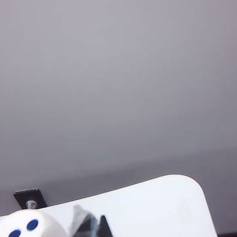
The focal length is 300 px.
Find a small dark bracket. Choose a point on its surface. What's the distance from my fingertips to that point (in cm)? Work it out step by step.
Where the fingertips would meet: at (95, 220), depth ≈ 9.6 cm
Small dark bracket: at (28, 198), depth ≈ 99.4 cm
Forward = object depth − fingertip depth = 99.4 − 9.6 = 89.8 cm
Right of the fingertips ≈ -30.3 cm
Down from the fingertips ≈ 27.6 cm
Total distance = √(forward² + right² + down²) = √(89.8² + (-30.3)² + 27.6²) = 98.7 cm
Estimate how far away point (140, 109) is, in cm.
81.8
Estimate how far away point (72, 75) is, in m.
0.767
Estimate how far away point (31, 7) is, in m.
0.682
